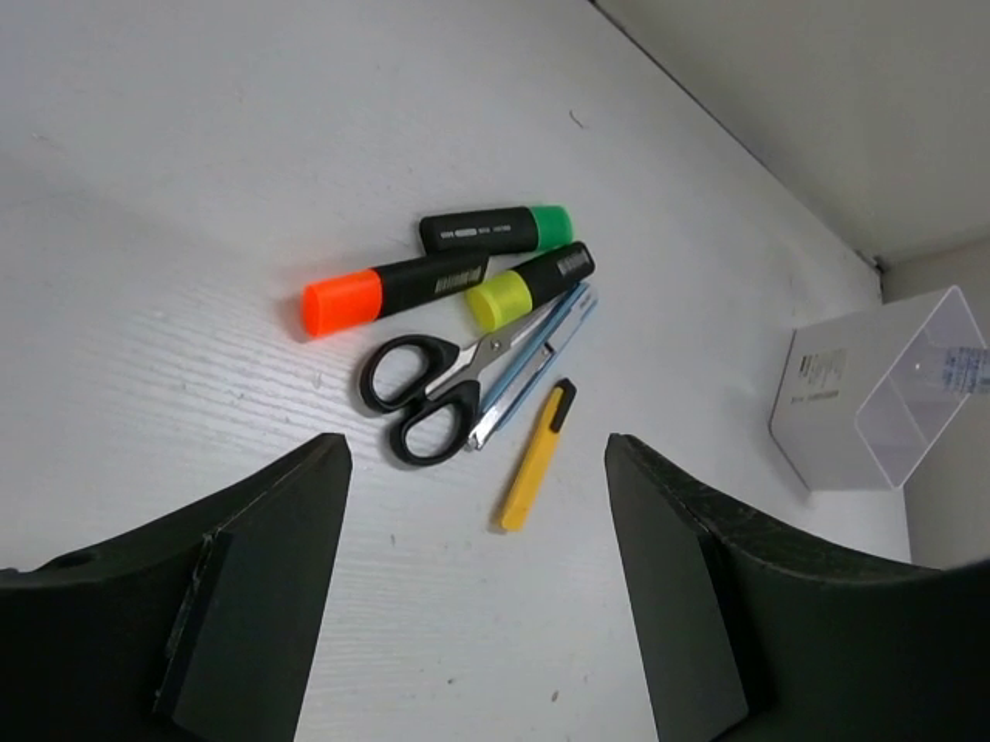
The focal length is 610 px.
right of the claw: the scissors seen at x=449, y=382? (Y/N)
N.

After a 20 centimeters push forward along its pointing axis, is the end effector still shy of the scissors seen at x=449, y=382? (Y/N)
N.

